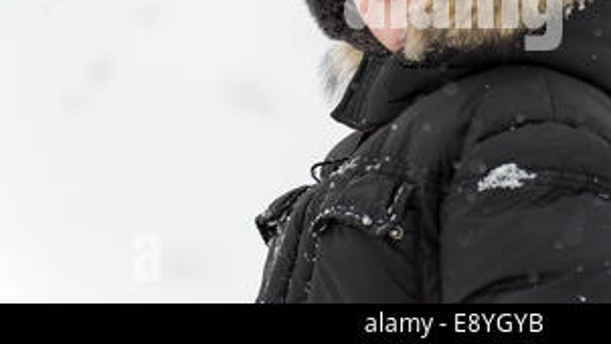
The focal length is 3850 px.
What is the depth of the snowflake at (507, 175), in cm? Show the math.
Opposite edges: (478, 180), (536, 177)
True size: about 4.3 cm
Apparent size = sqrt((536 - 478)^2 + (180 - 177)^2) = 58 px
Depth = focal length * true size / apparent size = 3850 * 4.3 / 58 = 285.4 cm
